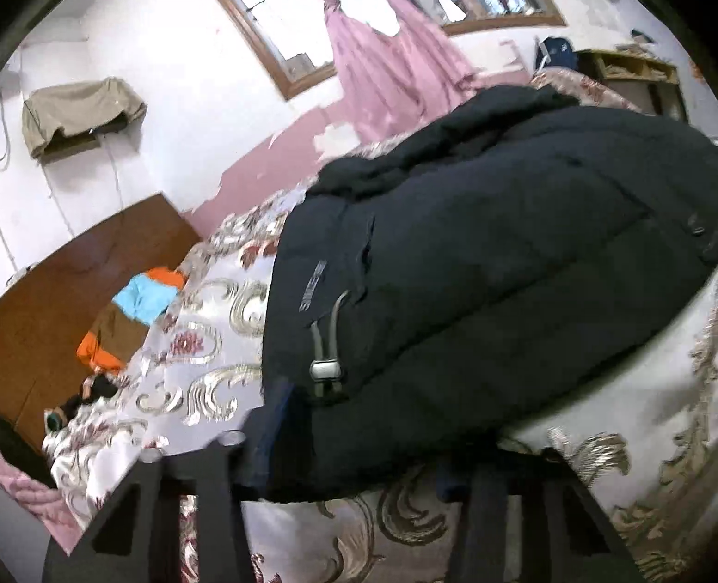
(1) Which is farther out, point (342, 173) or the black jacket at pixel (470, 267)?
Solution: Point (342, 173) is further away.
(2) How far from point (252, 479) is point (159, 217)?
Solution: About 160.7 centimetres.
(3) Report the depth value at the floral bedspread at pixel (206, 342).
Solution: About 24.0 centimetres.
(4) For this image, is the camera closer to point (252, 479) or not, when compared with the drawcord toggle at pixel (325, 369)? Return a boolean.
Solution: True
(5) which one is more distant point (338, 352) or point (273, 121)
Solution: It's point (273, 121).
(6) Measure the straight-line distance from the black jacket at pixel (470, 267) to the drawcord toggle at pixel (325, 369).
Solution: Estimated: 7.2 centimetres.
